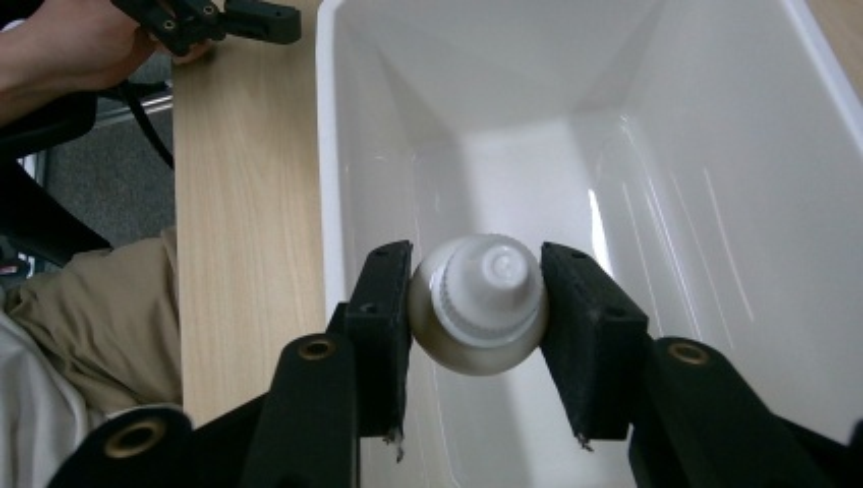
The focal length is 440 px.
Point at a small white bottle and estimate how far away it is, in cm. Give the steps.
Location: (479, 306)
Endpoints: (477, 234), (477, 375)
Size in the image = 375 − 234 = 141 px
Actual size ≈ 2.9 cm
Distance from the camera = focal length × actual size / size in the image = 440 × 2.9 / 141 = 9.0 cm
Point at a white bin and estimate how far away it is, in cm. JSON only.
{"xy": [711, 153], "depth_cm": 22.2}
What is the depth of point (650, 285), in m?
0.25
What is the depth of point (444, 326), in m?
0.09
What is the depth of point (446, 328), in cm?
8.7
